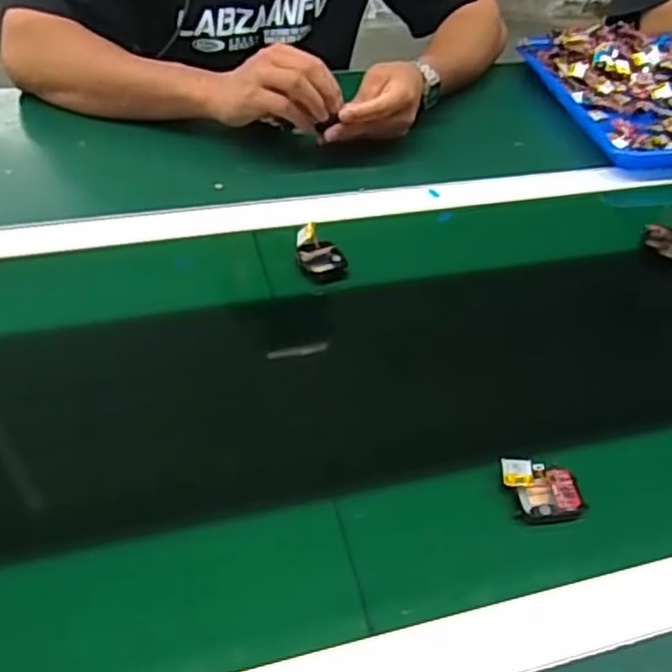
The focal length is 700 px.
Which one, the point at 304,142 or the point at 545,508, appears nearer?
the point at 545,508

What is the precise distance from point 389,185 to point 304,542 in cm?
42.8

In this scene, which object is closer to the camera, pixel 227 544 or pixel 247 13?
pixel 227 544

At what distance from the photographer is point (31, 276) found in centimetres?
61.2

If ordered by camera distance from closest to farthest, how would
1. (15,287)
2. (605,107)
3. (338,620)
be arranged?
(338,620), (15,287), (605,107)

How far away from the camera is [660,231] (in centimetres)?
66.3

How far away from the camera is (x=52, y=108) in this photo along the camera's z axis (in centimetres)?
82.3

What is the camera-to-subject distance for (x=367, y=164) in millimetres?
759

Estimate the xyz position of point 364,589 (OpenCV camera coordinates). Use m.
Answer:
(0.017, 0.151, 0.403)

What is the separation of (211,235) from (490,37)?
49.2cm

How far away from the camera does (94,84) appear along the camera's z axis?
2.537 feet

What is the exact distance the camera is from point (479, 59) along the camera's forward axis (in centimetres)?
89.9

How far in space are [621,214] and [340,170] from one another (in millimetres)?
294

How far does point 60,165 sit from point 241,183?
188mm

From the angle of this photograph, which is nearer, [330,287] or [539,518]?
[539,518]

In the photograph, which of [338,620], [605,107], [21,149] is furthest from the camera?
[605,107]

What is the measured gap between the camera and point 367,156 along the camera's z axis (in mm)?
771

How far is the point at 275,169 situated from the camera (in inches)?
29.11

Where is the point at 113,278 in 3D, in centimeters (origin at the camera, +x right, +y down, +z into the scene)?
(-19.0, -4.8, 62.0)

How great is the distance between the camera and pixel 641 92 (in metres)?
0.881

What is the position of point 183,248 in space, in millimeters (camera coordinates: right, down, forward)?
(-137, -78, 650)

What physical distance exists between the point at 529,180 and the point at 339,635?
52.5 cm

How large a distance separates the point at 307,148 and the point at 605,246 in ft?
1.101
